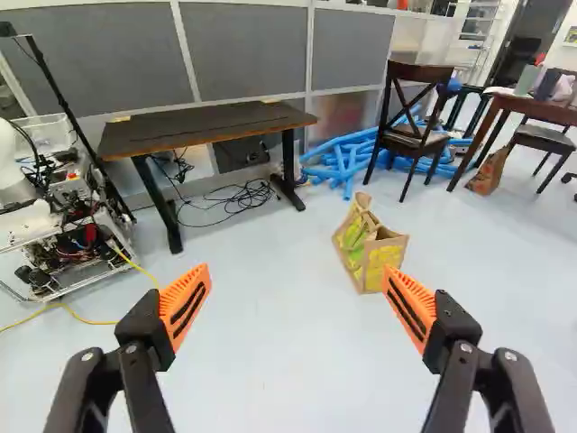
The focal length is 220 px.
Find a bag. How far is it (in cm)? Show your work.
Pixel: (485, 180)
Edge pixels: (476, 192), (510, 148)
Apparent span = √((510 − 476)² + (192 − 148)²) = 56 px
Physical span ≈ 48.3 cm
Depth = focal length × physical span ÷ apparent span = 220 × 48.3 ÷ 56 = 189.8 cm
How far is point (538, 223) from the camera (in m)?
1.574
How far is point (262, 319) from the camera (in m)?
1.021
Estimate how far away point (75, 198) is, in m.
0.841
